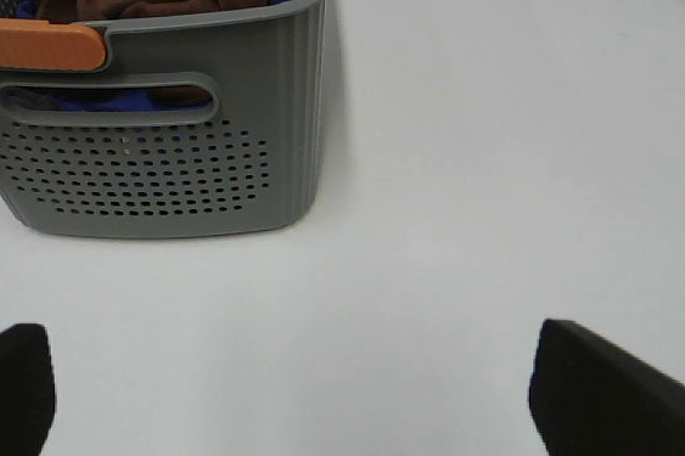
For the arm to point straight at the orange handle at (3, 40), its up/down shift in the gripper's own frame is 0.044 m up.
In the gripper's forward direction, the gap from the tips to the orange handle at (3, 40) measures 0.204 m.
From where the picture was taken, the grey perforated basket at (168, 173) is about 0.393 m away.
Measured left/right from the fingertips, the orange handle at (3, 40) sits 0.138 m left.
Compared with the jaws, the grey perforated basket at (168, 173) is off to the left.
